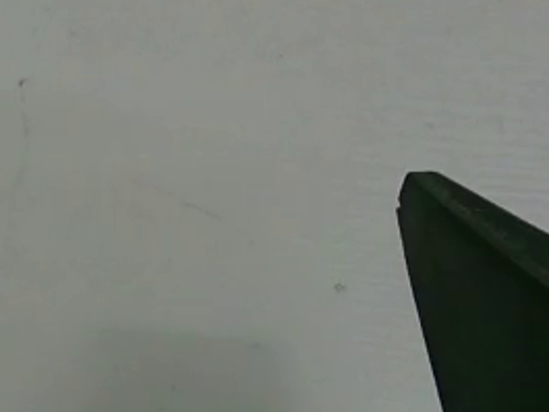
**depth from camera for the point at x=280, y=228
(Unit: centimetres)**
24.0 centimetres

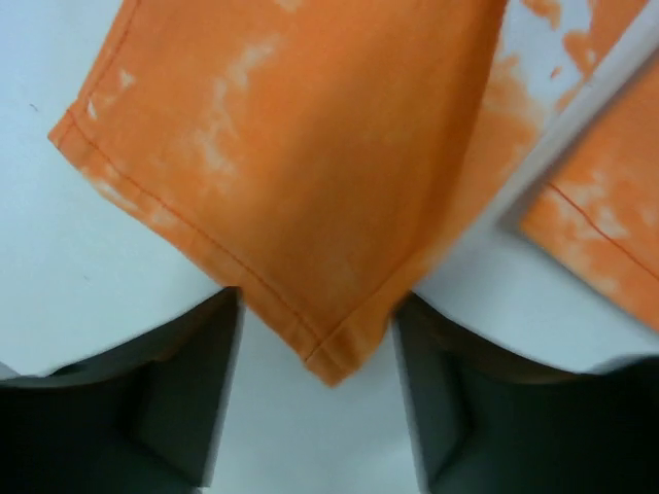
**depth from camera for the point at x=189, y=236
(Unit: centimetres)**
15.0 centimetres

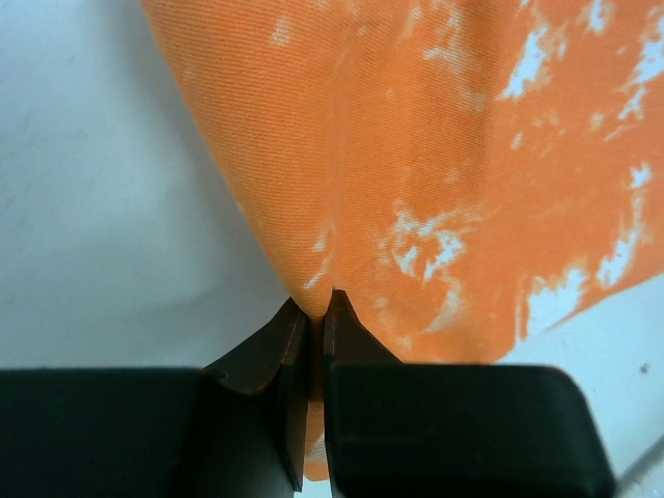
**depth from camera for the point at x=596, y=363
(Unit: centimetres)**
25.7 centimetres

